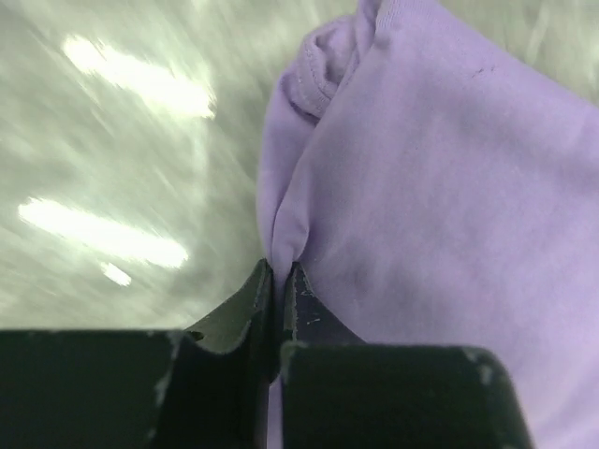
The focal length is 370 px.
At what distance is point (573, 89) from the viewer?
0.519 ft

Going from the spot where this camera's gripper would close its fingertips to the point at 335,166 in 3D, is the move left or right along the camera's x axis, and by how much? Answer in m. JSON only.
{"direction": "right", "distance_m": 0.021}

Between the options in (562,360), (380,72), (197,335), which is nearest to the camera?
(197,335)

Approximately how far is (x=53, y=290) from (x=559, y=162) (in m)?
0.222

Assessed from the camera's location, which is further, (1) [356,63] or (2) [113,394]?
(1) [356,63]

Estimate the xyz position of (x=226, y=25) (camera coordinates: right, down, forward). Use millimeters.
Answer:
(-26, -74, 133)

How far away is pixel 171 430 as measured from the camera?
1.33 inches

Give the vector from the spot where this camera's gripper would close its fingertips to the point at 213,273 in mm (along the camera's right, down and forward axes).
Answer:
(-30, 3, 9)

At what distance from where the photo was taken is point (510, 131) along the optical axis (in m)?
0.152

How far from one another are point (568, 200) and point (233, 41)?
159mm

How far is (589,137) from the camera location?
0.156 m

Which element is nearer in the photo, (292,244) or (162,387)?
(162,387)

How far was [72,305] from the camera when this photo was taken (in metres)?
0.153

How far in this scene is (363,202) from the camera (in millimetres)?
150

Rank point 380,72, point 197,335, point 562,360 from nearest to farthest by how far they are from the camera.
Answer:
1. point 197,335
2. point 380,72
3. point 562,360

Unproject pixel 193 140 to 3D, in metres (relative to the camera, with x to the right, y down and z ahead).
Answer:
(-0.041, -0.033, 0.142)

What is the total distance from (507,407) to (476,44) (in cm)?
15.0

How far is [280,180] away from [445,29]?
85mm

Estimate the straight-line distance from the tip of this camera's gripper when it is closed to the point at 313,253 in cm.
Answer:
1.4

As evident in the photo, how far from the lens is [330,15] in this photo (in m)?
0.137

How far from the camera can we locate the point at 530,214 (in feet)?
0.534

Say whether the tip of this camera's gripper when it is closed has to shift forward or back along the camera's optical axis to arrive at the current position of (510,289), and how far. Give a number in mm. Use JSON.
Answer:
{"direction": "forward", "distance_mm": 20}

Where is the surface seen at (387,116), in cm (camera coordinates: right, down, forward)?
(3.5, -4.3, 14.3)

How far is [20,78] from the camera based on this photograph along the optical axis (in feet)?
0.420

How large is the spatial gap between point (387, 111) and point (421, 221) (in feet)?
0.158

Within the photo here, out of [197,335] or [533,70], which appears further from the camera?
[533,70]

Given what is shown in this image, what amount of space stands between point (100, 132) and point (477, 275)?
0.169 meters
